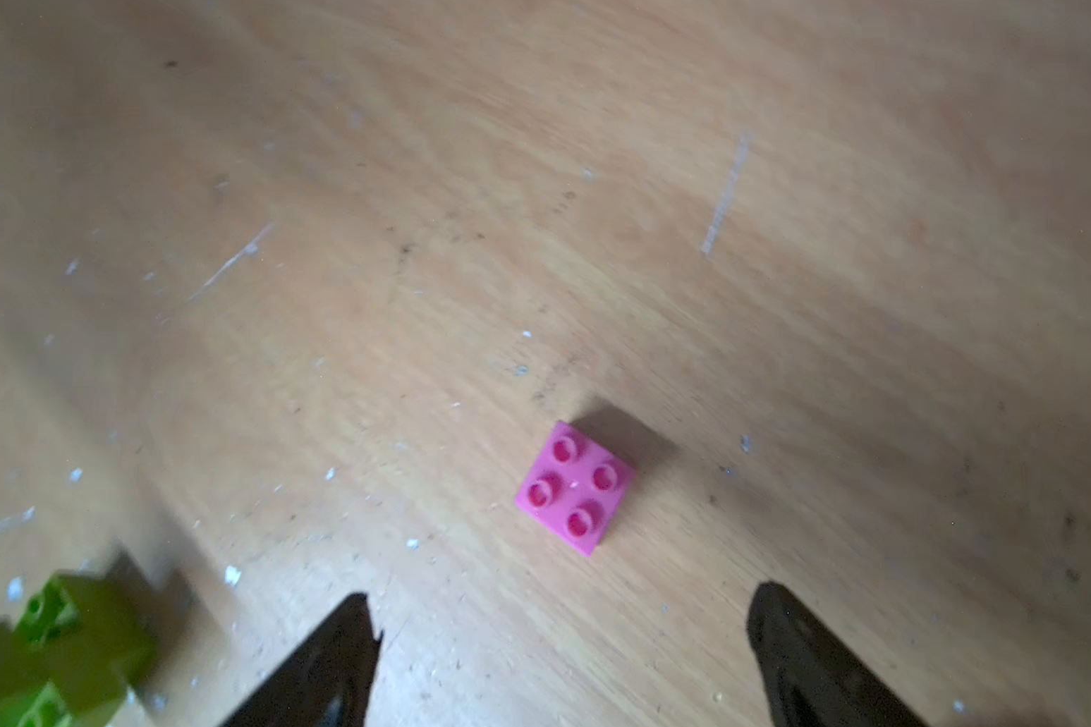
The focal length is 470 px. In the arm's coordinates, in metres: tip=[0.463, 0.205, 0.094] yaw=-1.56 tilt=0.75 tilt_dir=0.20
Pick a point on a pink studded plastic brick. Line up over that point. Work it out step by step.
Pink studded plastic brick: at (571, 493)
Spot straight below the gripper: (592, 556)
Gap right in the image ≈ -0.005 m
Gap up in the image ≈ 0.020 m
Image right, in the arm's axes = (cos(yaw), sin(yaw)) = (cos(-1.56), sin(-1.56)) = (0.011, -1.000)
Image up, in the arm's axes = (-sin(yaw), cos(yaw)) = (1.000, 0.011)
Move = gap right × image right + gap up × image up = -0.005 × (0.011, -1.000) + 0.020 × (1.000, 0.011) = (0.020, 0.005) m
Goal = tip + move = (0.463, 0.205) + (0.020, 0.005) = (0.483, 0.210) m
Length of the move = √(0.020² + 0.005²) = 0.021 m
Lined up before moving (within 0.02 m)? 0.021 ≥ 0.02, so no
